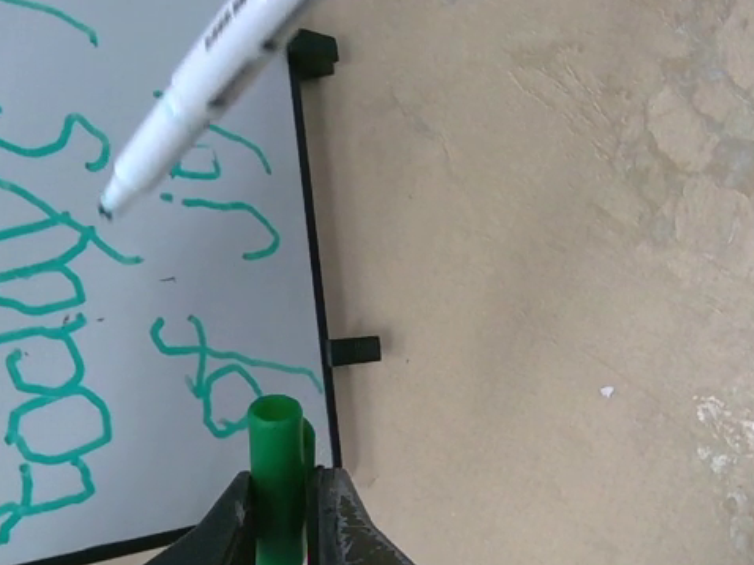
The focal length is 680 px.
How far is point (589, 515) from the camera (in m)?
0.33
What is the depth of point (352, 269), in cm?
36.0
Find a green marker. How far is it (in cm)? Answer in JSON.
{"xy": [279, 426], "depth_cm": 13.0}
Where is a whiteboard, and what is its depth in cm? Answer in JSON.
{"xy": [51, 344], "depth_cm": 24.9}
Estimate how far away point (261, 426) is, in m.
0.13
